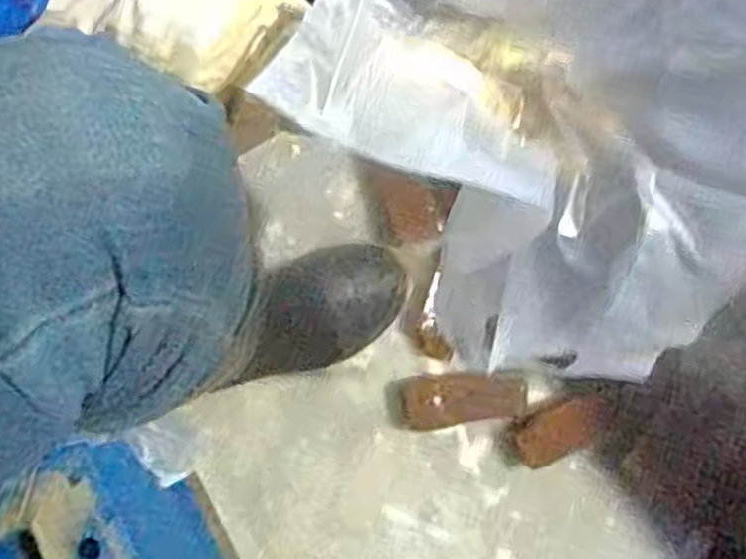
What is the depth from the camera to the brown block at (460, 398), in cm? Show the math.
Opposite edges: (393, 408), (528, 389)
Physical size across the line of sight: about 10.8 cm
Apparent size = sqrt((528 - 393)^2 + (408 - 389)^2) = 136 px
Focal length: about 800 px
Depth = focal length * physical size / apparent size = 800 * 10.8 / 136 = 63.5 cm
